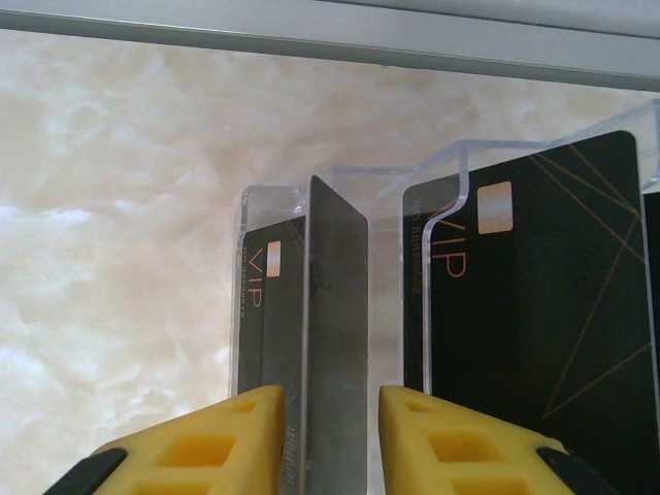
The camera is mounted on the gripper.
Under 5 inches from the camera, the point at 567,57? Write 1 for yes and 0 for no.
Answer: 0
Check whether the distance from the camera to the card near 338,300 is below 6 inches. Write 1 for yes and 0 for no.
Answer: 1
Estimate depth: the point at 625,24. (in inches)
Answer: Estimated at 8.0 inches.
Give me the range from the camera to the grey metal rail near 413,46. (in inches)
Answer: Somewhere near 7.4 inches.
